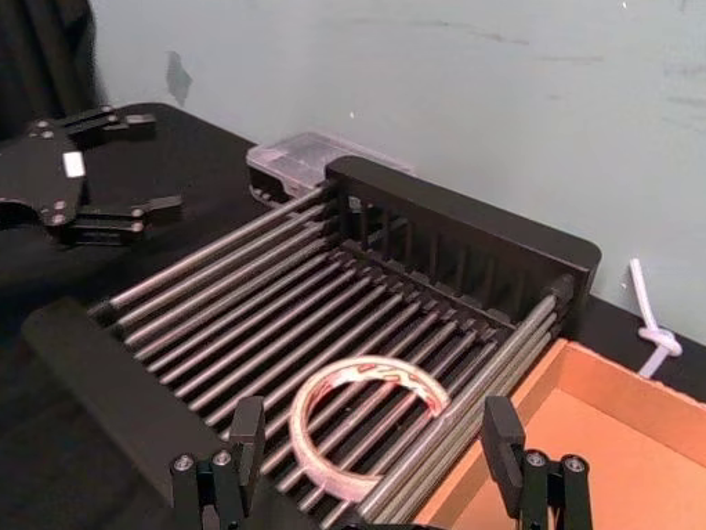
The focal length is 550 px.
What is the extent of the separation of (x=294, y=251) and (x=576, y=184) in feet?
0.726

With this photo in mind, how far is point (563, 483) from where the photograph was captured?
153 mm

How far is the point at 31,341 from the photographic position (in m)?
0.281

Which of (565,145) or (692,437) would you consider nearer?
(692,437)

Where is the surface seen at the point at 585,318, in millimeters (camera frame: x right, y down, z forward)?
(173, 40, 405)

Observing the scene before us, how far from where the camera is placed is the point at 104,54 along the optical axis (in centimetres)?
91.1

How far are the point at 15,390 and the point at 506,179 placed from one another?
395 mm

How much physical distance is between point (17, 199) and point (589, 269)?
13.07 inches

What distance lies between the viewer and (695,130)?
1.083ft

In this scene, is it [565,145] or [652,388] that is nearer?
[652,388]

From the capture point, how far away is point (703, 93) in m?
0.318

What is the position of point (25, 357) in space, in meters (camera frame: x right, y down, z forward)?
(-0.237, 0.067, 0.394)

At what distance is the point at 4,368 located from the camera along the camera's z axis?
38.6cm

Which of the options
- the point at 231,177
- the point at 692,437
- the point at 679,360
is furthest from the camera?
the point at 231,177

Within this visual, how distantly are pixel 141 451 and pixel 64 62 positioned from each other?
87.3cm

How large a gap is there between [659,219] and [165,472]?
0.343 m

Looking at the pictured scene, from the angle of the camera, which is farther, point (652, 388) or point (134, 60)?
point (134, 60)

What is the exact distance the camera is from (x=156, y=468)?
8.58 inches

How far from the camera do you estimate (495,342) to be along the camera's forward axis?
1.209 ft

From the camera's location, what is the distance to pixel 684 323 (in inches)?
15.38

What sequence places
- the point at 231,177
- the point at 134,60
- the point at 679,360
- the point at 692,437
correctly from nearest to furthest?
the point at 692,437 < the point at 679,360 < the point at 231,177 < the point at 134,60

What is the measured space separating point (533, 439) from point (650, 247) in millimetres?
168

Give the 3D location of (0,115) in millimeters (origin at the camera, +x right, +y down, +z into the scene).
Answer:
(-608, -258, 926)
